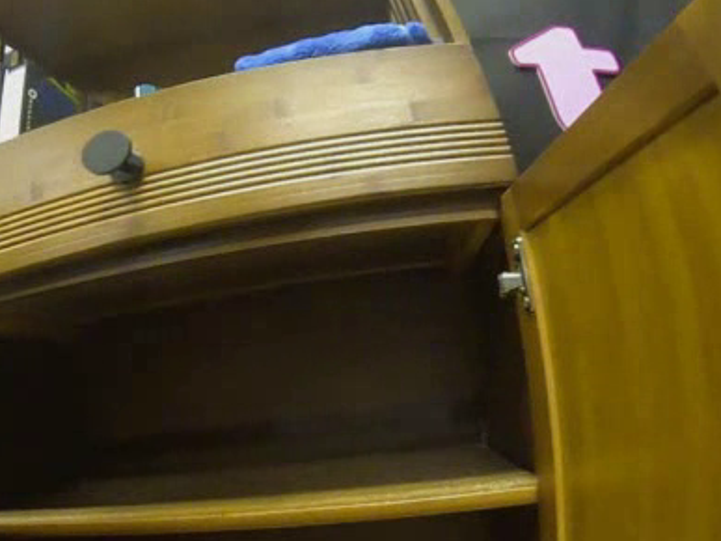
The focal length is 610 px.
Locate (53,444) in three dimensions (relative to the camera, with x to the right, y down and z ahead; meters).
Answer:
(-0.410, 0.249, 0.687)

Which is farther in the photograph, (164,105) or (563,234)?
(164,105)

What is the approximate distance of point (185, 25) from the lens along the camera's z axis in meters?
0.917

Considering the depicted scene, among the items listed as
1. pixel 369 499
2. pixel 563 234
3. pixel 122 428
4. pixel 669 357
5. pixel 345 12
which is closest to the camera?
pixel 669 357

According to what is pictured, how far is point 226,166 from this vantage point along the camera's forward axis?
1.527ft

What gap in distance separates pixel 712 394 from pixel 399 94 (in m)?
0.362

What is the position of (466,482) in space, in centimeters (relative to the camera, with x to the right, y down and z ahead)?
(9.3, 19.1, 45.9)

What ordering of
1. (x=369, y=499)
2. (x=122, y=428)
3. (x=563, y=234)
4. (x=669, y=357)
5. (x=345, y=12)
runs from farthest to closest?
(x=345, y=12), (x=122, y=428), (x=369, y=499), (x=563, y=234), (x=669, y=357)

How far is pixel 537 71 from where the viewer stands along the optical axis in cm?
103.2

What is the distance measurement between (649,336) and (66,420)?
754 mm

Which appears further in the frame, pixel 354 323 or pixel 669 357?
pixel 354 323

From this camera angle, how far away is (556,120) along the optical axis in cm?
100.6

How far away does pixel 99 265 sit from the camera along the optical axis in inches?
18.36

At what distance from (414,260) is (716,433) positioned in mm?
430

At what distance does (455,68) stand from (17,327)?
586 mm

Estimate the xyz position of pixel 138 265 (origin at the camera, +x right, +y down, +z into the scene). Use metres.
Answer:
(-0.178, -0.010, 0.465)

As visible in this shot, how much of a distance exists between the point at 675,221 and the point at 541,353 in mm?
200

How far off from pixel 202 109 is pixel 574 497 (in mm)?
441

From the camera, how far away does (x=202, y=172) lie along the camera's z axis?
0.465 m

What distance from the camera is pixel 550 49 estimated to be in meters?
1.046

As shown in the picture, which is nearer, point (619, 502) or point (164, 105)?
point (619, 502)

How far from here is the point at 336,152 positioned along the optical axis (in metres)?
0.462

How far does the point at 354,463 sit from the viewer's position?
0.617 meters
